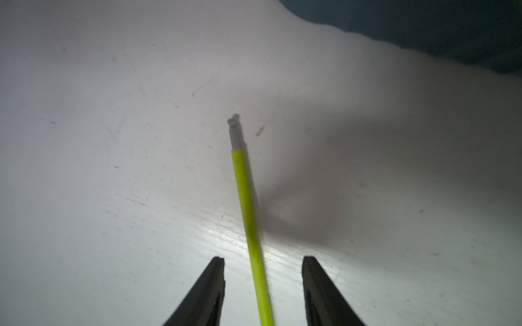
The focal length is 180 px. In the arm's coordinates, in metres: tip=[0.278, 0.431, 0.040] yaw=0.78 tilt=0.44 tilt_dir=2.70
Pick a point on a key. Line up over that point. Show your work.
Key: at (246, 203)
Where the gripper would land: (269, 239)
Gap right in the image ~ -0.014 m
Gap up in the image ~ 0.024 m
Image right, in the arm's axes = (cos(yaw), sin(yaw)) = (cos(0.78), sin(0.78)) = (0.711, 0.703)
Image up, in the arm's axes = (-sin(yaw), cos(yaw)) = (-0.703, 0.711)
Move = gap right * image right + gap up * image up = -0.014 * (0.711, 0.703) + 0.024 * (-0.703, 0.711) = (-0.027, 0.007) m
Target = tip + move = (0.278, 0.431) + (-0.027, 0.007) = (0.251, 0.438) m
Length of the move = sqrt((-0.027)**2 + 0.007**2) = 0.028 m
Lined up to begin with (within 0.02 m)? 0.028 >= 0.02, so no
